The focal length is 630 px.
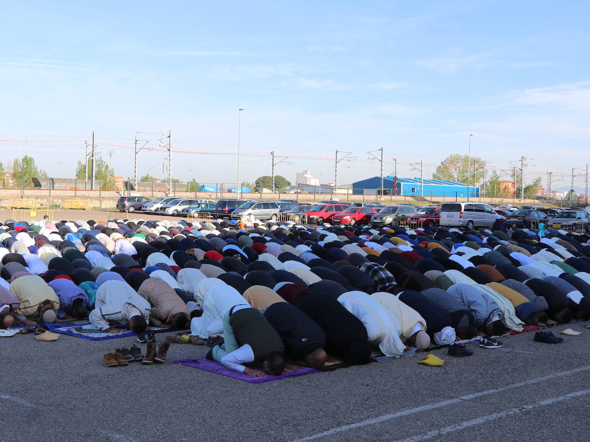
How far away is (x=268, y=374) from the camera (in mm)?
8179

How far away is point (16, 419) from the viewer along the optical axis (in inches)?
246

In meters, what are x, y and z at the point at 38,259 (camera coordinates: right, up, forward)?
(-5.93, -0.89, 14.53)

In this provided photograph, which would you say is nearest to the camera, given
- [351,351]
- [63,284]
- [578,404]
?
[578,404]

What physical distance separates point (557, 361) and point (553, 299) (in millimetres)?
2945

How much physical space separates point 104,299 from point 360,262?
7.29m

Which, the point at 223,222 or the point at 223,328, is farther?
the point at 223,222

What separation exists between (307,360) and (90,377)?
2.80 metres

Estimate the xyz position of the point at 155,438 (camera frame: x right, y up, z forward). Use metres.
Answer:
(-1.29, -2.01, 5.86)

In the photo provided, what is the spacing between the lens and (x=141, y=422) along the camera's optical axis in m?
6.31

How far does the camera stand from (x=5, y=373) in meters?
7.99

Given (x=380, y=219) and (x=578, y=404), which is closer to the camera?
(x=578, y=404)

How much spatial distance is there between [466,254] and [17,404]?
14055mm

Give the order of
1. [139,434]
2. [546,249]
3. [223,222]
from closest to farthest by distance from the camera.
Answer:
[139,434] → [546,249] → [223,222]

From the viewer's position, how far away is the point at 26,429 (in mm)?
5961

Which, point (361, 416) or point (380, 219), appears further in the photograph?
point (380, 219)

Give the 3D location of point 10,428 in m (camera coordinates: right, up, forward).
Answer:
(-2.69, -1.96, 5.97)

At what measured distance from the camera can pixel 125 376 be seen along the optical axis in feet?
26.4

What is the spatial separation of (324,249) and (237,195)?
5535 cm

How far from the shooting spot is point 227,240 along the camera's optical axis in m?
20.2

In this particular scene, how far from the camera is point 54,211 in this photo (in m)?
45.9

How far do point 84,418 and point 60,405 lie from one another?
0.54m

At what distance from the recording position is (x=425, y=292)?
36.6ft
